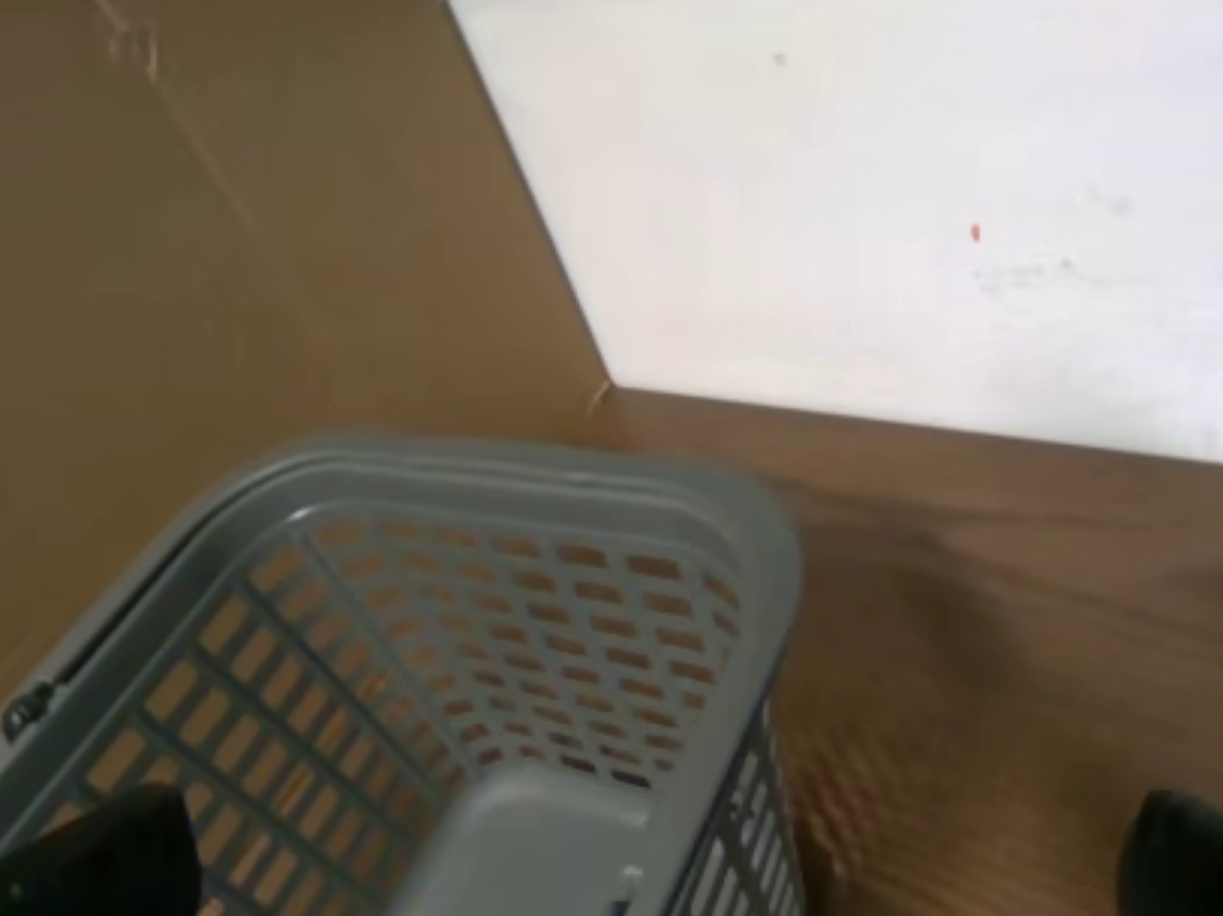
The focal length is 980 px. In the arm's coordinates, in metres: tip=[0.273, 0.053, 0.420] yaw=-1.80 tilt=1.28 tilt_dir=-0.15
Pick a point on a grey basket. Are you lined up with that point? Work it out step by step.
Grey basket: pixel (434, 650)
Spot straight below the gripper: below the picture
Error right in the picture ≈ -0.201 m
Error up in the picture ≈ 0.279 m
Picture right, in the arm's axes = (cos(yaw), sin(yaw)) = (cos(-1.80), sin(-1.80)) = (-0.227, -0.974)
Picture up, in the arm's axes = (-sin(yaw), cos(yaw)) = (0.974, -0.227)
Move = error right * picture right + error up * picture up = -0.201 * (-0.227, -0.974) + 0.279 * (0.974, -0.227) = (0.317, 0.132) m
Target = tip + move = (0.273, 0.053) + (0.317, 0.132) = (0.590, 0.185) m
Distance to move = sqrt(0.317^2 + 0.132^2) = 0.343 m
Lined up (within 0.02 m)? 0.343 >= 0.02, so no
